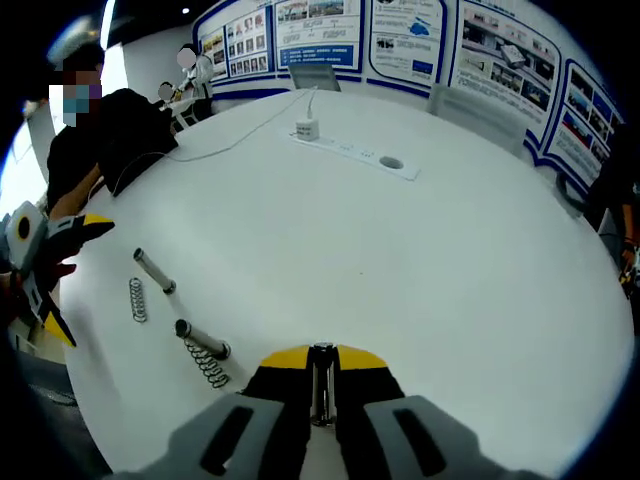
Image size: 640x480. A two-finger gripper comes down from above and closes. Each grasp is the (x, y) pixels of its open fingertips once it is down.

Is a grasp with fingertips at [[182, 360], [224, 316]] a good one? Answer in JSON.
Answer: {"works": true}

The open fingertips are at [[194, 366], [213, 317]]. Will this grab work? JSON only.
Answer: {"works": true}

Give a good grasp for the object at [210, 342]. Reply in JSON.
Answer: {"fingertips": [[195, 363], [215, 321]]}

